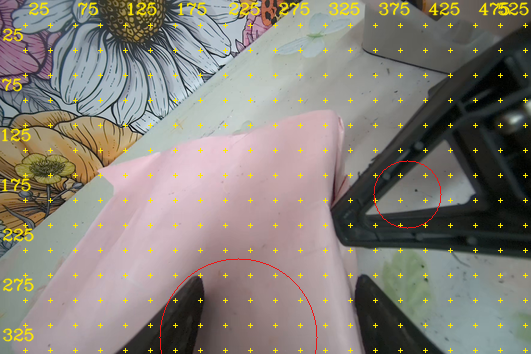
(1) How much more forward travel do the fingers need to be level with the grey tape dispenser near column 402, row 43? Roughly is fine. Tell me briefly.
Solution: About 18 centimetres, forward only.
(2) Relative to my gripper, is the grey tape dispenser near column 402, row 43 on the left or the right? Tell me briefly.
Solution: Right, that's it.
